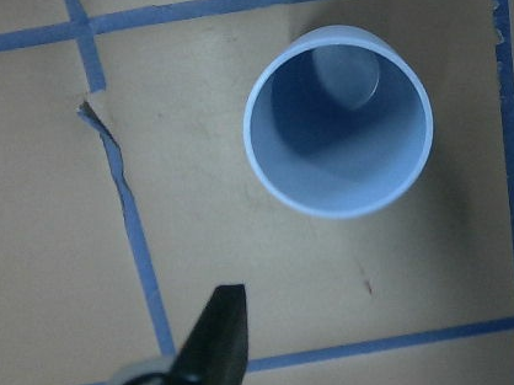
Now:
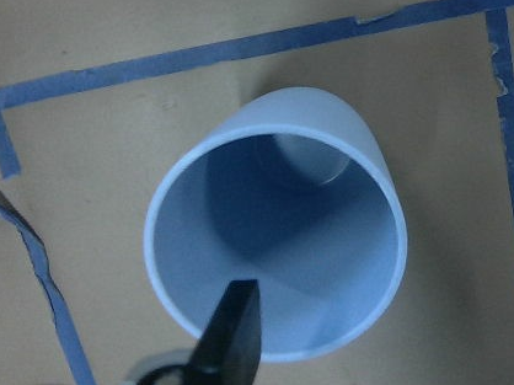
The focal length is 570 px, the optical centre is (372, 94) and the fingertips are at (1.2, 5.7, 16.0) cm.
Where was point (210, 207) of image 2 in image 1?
[275, 116]
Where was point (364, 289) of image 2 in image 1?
[390, 176]
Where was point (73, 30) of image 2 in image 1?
out of view
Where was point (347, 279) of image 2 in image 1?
[377, 170]
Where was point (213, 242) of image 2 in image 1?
[277, 139]
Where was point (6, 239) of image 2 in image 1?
[90, 143]
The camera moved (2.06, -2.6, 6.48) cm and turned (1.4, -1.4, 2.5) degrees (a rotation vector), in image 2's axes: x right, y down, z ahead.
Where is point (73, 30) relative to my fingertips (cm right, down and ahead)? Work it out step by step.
Match in image 1: out of view, so can't triangulate
Depth by eye ≈ 25.7 cm
Right of the camera = (x - centre x) · depth / focal length = (73 - 372) · 25.7 / 570 = -13.5 cm
Down from the camera = (y - centre y) · depth / focal length = (30 - 94) · 25.7 / 570 = -2.9 cm
From the fingertips = (right, down, depth) - fingertips = (-13.5, -2.9, 25.7) - (1.2, 5.7, 16.0) = (-14.7, -8.6, 9.7) cm
If I closed now, would that point be between the fingertips? no
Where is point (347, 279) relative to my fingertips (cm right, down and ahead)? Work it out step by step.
Match in image 1: (377, 170)
Lens distortion: small
Without the rotation = (377, 170) rotated by (-1.4, 1.4, -2.5) degrees = (395, 184)
Shift in y = 184 - 279 = -95 px
Pixels from centre = 184 - 94 = 90 px
Depth = (focal length · move down - pixels from centre · move ahead) / shift = (570 · (-2.6) - 90 · 6.48) / (-95) = (-1482 - 583.2) / (-95) = -2065.2 / (-95) = 21.7 cm
Right of the camera = (x - centre x) · depth / focal length = (347 - 372) · 21.7 / 570 = -1.0 cm
Down from the camera = (y - centre y) · depth / focal length = (279 - 94) · 21.7 / 570 = 7.0 cm
From the fingertips = (right, down, depth) - fingertips = (-1.0, 7.0, 21.7) - (1.2, 5.7, 16.0) = (-2.2, 1.3, 5.7) cm
If I closed now, would that point be between the fingertips? no
